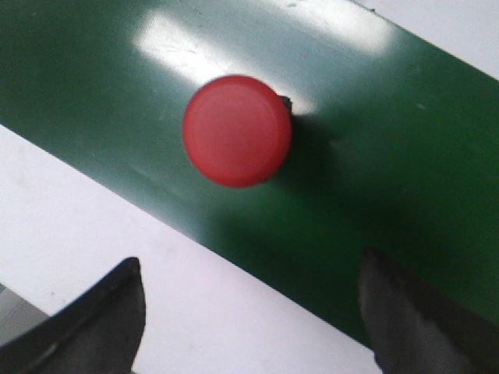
the red button at x=236, y=130 aperture needed: 3.1 cm
